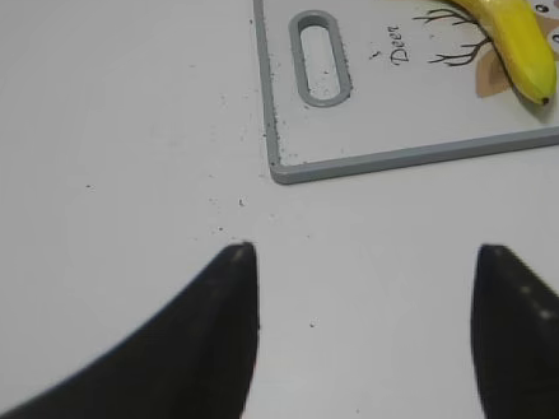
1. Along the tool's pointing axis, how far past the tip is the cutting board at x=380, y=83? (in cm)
approximately 35.1 centimeters
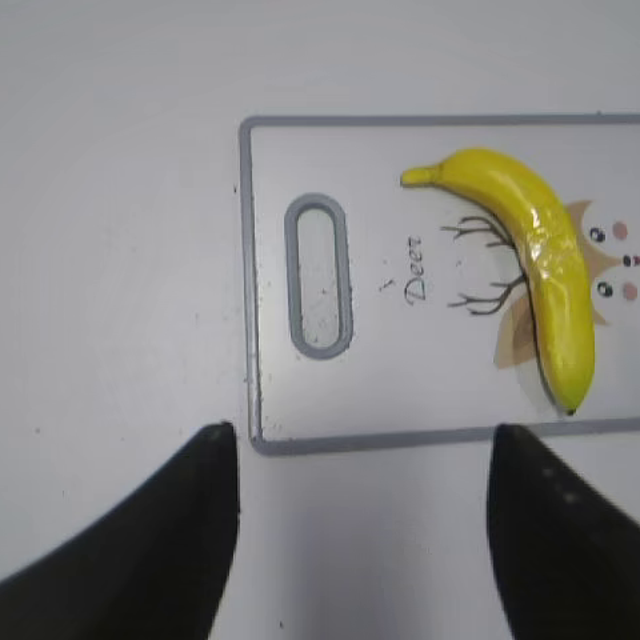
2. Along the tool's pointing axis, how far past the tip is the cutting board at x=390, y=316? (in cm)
approximately 28.6 centimeters
